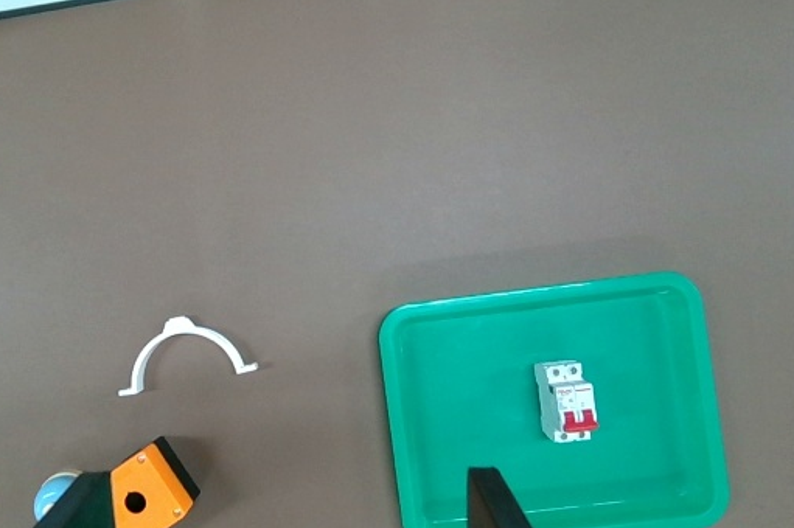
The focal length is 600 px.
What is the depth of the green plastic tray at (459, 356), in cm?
60.9
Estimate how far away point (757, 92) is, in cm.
63.7
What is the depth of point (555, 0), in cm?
65.0
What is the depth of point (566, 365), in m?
0.605
